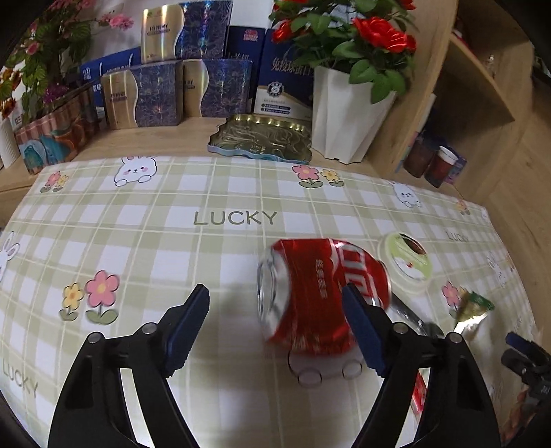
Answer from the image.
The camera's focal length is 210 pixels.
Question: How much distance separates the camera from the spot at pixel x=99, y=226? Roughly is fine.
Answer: 18 cm.

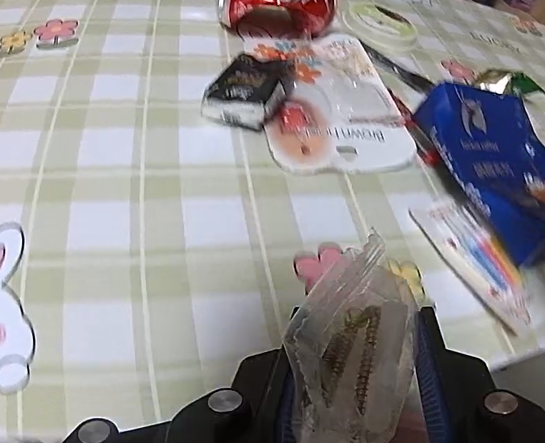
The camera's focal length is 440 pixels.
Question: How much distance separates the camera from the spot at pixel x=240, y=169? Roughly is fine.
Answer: 27 cm.

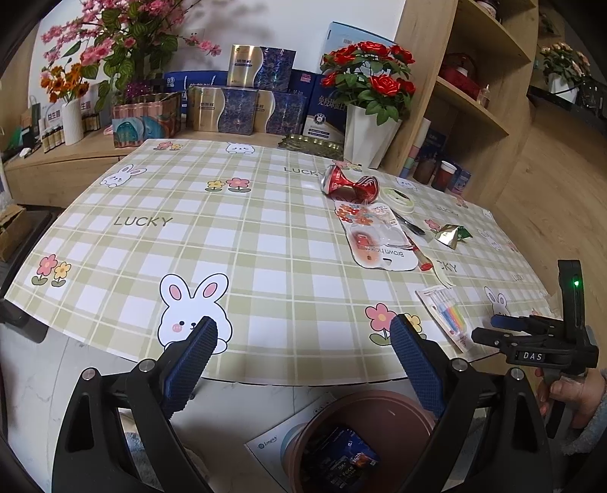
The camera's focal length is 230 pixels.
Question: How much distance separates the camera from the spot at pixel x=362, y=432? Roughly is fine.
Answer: 42 cm.

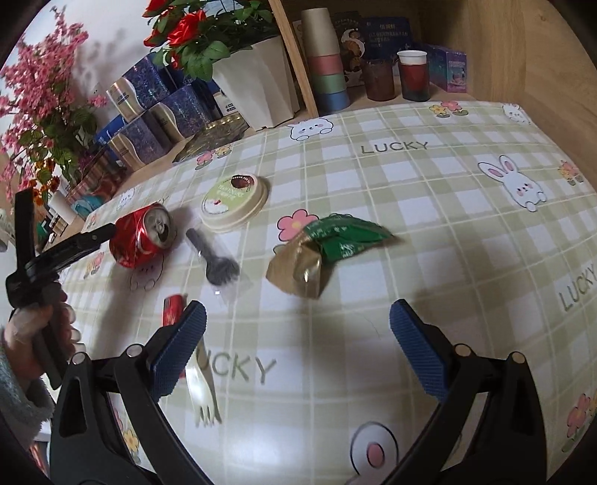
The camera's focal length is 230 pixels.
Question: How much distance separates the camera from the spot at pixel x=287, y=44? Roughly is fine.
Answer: 29 cm.

